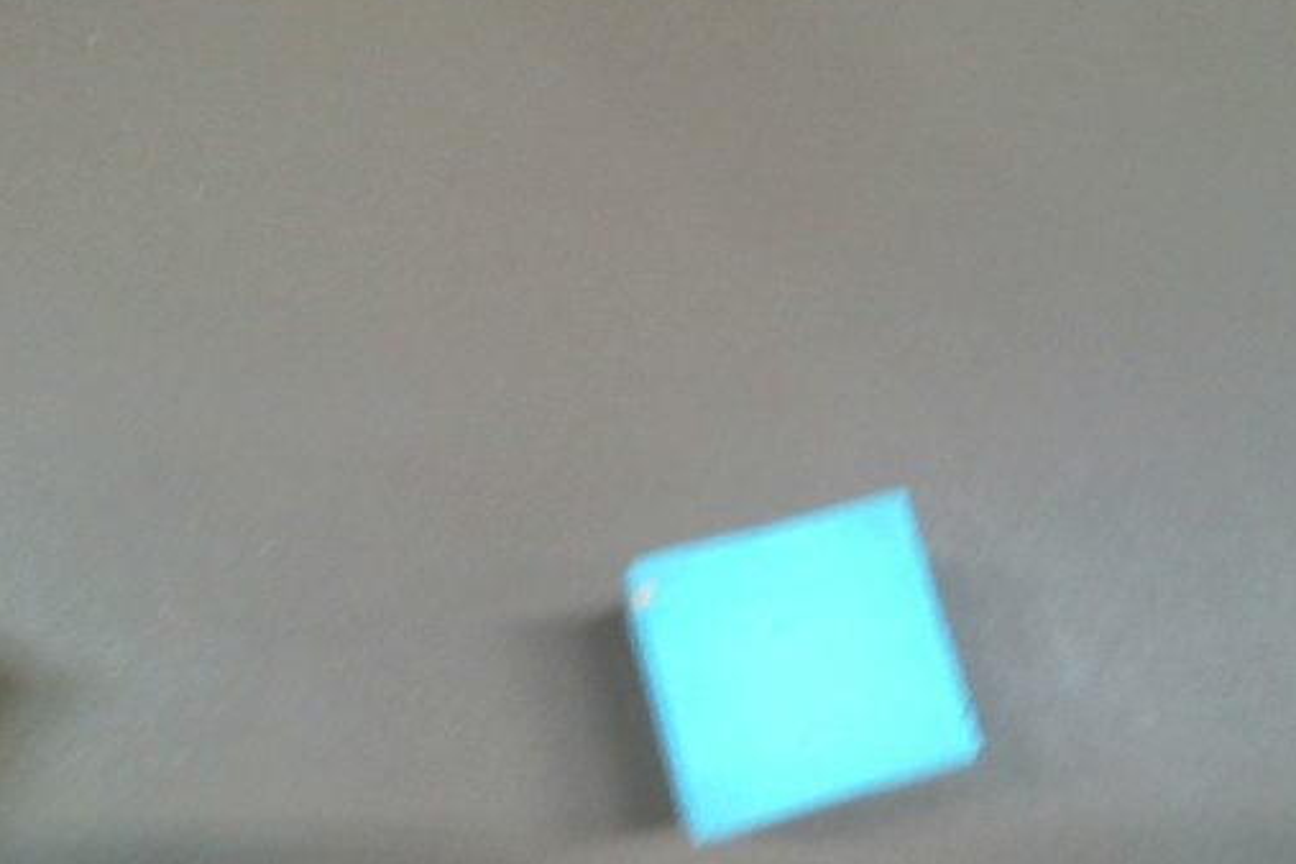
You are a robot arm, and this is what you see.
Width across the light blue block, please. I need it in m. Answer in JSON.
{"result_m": 0.064}

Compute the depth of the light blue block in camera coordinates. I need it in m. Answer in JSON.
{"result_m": 0.207}

